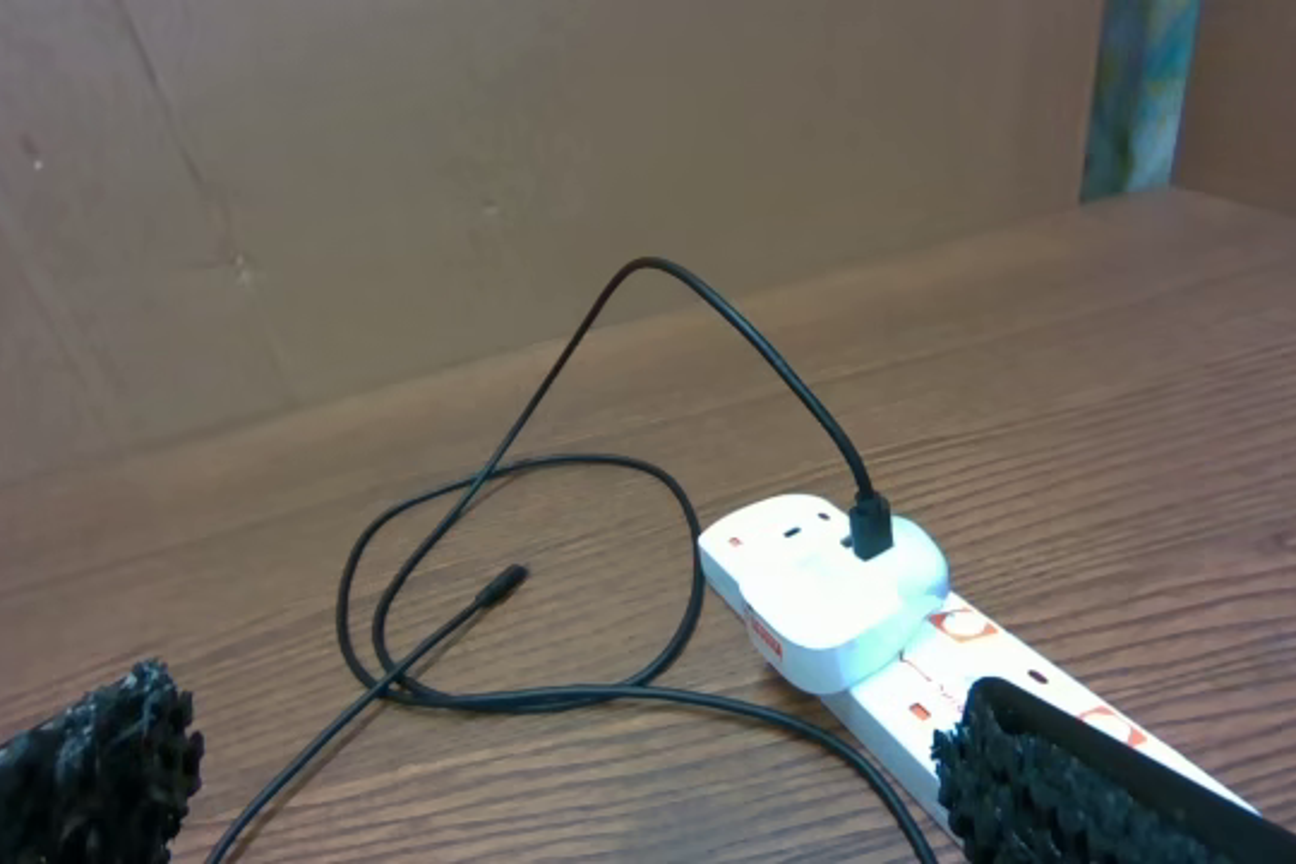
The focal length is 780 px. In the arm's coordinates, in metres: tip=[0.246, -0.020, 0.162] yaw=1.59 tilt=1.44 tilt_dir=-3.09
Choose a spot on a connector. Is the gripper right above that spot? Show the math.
Connector: at (870, 538)
Spot straight below the gripper: below the picture
Error right in the picture ≈ 0.074 m
Error up in the picture ≈ 0.142 m
Picture right, in the arm's axes = (cos(yaw), sin(yaw)) = (cos(1.59), sin(1.59)) = (-0.019, 1.000)
Picture up, in the arm's axes = (-sin(yaw), cos(yaw)) = (-1.000, -0.019)
Move = error right × picture right + error up × picture up = 0.074 × (-0.019, 1.000) + 0.142 × (-1.000, -0.019) = (-0.143, 0.071) m
Goal = tip + move = (0.246, -0.020) + (-0.143, 0.071) = (0.103, 0.051) m
Distance to move = √((-0.143)² + 0.071²) = 0.160 m
Lined up (within 0.02 m)? 0.160 ≥ 0.02, so no
